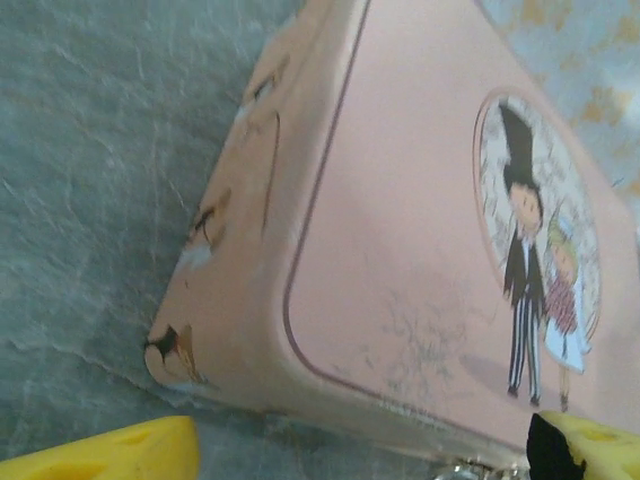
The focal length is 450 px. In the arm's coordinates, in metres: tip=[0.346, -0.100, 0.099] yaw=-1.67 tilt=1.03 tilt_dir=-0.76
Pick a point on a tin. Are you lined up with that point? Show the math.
Tin: pixel (429, 226)
Spot straight below the gripper: (347, 435)
Offset right in the picture ≈ 0.031 m
Offset up in the picture ≈ 0.057 m
Picture right, in the arm's axes = (cos(yaw), sin(yaw)) = (cos(-1.67), sin(-1.67)) = (-0.099, -0.995)
Picture up, in the arm's axes = (-sin(yaw), cos(yaw)) = (0.995, -0.099)
Move = offset right · picture right + offset up · picture up = 0.031 · (-0.099, -0.995) + 0.057 · (0.995, -0.099) = (0.054, -0.036) m
Goal = tip + move = (0.346, -0.100) + (0.054, -0.036) = (0.400, -0.136) m
Distance to move = √(0.054² + (-0.036)²) = 0.065 m
Lined up (within 0.02 m)? 0.065 ≥ 0.02, so no
